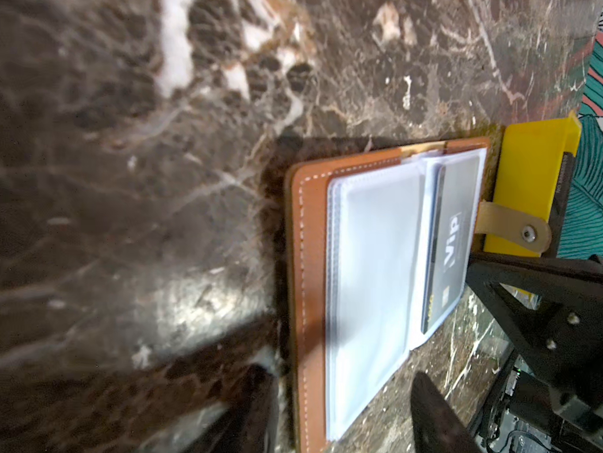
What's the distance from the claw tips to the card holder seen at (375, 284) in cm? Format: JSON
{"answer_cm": 3.6}
